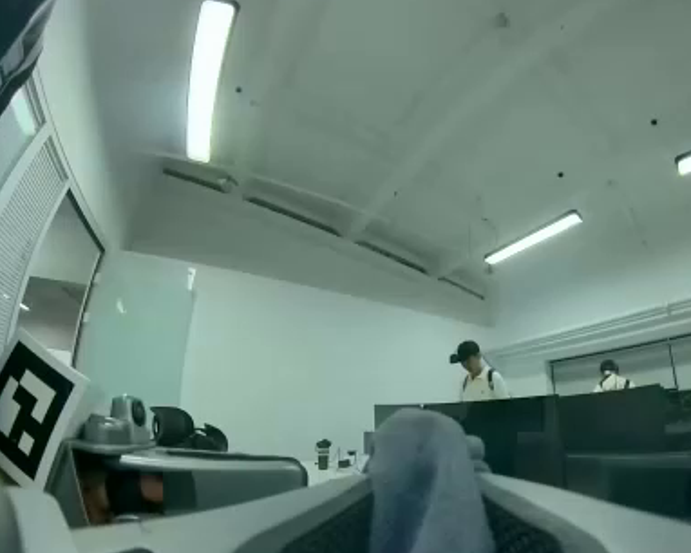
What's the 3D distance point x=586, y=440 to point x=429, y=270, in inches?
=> It's about 144.3 in.
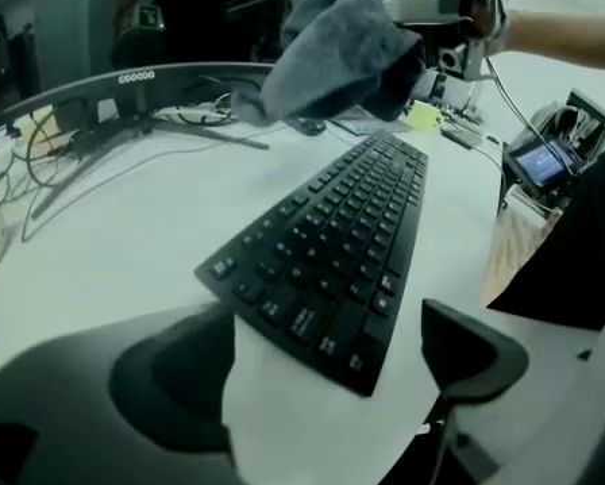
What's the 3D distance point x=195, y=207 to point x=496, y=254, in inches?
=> It's about 81.5 in.
